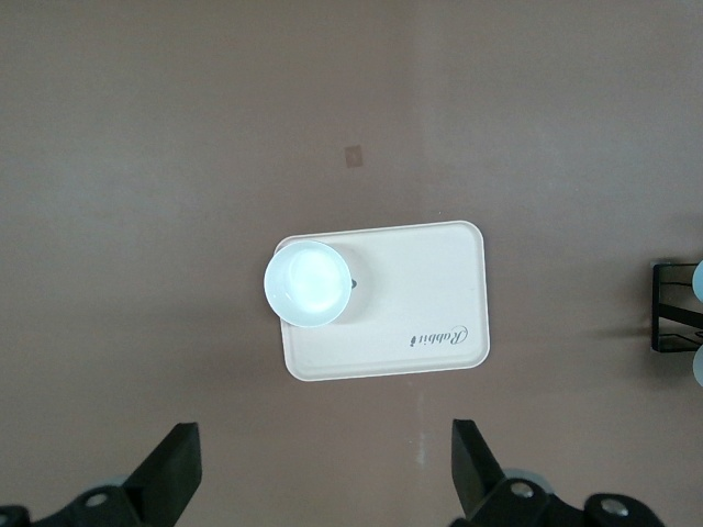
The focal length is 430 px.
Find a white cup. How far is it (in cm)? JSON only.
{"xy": [309, 277], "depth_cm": 61.2}
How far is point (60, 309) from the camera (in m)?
0.646
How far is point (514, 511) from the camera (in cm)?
9.6
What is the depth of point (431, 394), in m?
0.644
